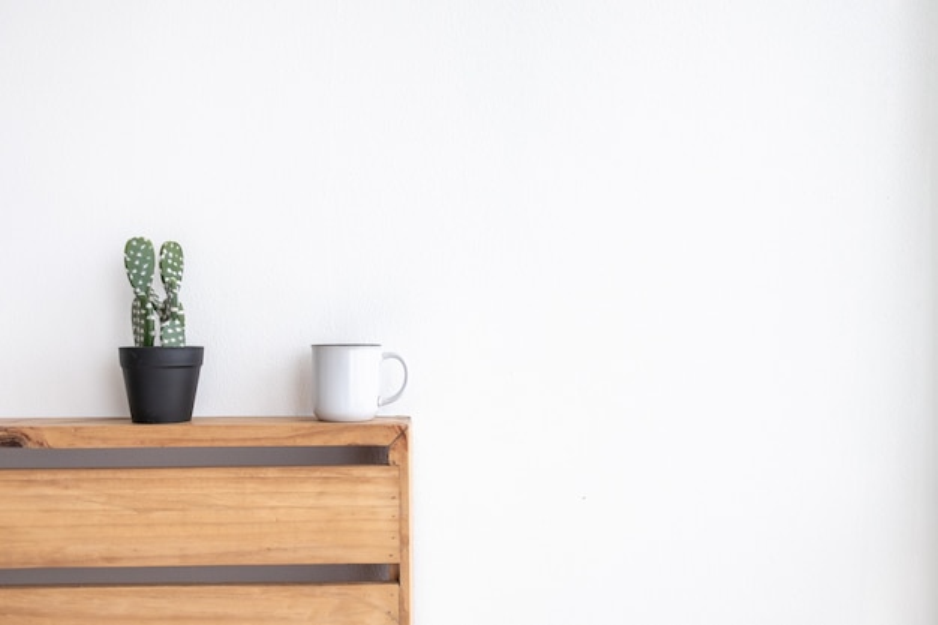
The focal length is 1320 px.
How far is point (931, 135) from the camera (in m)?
1.679
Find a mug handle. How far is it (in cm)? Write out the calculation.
Position in the image: (402, 384)
Edge pixels: (390, 402), (396, 354)
Apparent size = √((396 - 390)² + (402 - 354)²) = 48 px
True size ≈ 5.8 cm
Depth = focal length · true size / apparent size = 1320 · 5.8 / 48 = 159.5 cm
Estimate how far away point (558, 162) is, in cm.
165.6
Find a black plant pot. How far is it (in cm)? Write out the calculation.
Position in the image: (161, 382)
Edge pixels: (140, 421), (179, 348)
Apparent size = √((179 - 140)² + (421 - 348)²) = 83 px
True size ≈ 9.6 cm
Depth = focal length · true size / apparent size = 1320 · 9.6 / 83 = 152.7 cm
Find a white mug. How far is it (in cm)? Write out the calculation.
Position in the image: (351, 381)
Edge pixels: (313, 396), (403, 360)
Apparent size = √((403 - 313)² + (396 - 360)²) = 97 px
True size ≈ 11.2 cm
Depth = focal length · true size / apparent size = 1320 · 11.2 / 97 = 152.4 cm
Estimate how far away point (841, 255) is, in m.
1.670
